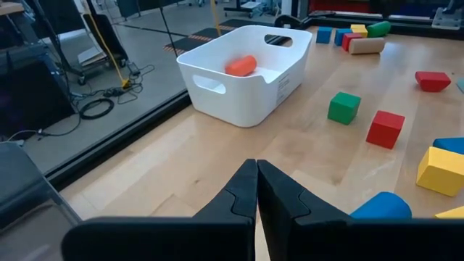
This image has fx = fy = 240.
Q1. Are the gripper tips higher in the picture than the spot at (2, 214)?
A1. yes

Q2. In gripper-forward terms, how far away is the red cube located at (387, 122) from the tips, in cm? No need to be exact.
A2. ~16 cm

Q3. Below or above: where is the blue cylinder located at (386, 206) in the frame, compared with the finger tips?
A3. below

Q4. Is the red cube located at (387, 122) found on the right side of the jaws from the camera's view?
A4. yes

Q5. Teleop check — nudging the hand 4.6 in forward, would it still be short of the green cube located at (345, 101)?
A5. yes

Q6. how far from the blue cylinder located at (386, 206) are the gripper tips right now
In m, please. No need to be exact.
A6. ~0.14 m

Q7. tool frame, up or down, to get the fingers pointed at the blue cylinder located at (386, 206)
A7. down

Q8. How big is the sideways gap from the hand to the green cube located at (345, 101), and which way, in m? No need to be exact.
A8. 0.14 m right

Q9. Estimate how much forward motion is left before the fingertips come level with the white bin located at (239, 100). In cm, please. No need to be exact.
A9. ~20 cm

